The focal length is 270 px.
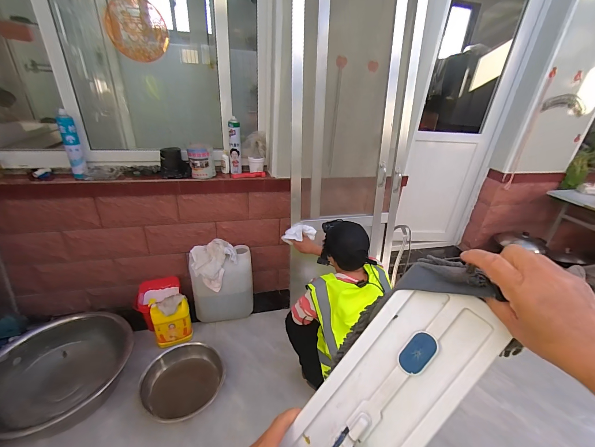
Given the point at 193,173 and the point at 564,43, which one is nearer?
the point at 193,173

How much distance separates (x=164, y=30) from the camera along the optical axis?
50.56 inches

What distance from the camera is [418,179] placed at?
2243 millimetres

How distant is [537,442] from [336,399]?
1.612 m

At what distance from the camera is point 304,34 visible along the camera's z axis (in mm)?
1218

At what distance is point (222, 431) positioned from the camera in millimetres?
1147

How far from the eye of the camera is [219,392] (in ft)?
4.204

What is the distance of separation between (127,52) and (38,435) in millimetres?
1690

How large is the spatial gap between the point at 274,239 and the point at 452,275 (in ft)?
5.120

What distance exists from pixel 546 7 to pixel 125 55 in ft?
8.171

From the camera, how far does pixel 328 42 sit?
1.295m

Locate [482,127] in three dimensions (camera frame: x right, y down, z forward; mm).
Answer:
(1440, -746, 2099)

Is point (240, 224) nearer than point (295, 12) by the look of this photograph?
No

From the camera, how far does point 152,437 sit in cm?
118.5

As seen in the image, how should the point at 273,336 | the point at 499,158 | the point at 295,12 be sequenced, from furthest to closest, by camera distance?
the point at 499,158, the point at 273,336, the point at 295,12

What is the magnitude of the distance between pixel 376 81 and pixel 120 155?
57.61 inches

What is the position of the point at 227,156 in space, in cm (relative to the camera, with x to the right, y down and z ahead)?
(-40.9, -39.1, 158.4)

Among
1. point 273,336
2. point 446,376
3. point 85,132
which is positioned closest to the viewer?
point 446,376

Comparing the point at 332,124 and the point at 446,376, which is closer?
the point at 446,376

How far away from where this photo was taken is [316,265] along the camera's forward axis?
1.574 metres

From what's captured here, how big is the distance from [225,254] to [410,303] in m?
1.346

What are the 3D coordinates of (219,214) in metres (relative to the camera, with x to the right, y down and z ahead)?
(-0.475, -0.057, 1.652)

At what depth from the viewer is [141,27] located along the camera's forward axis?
4.027 feet
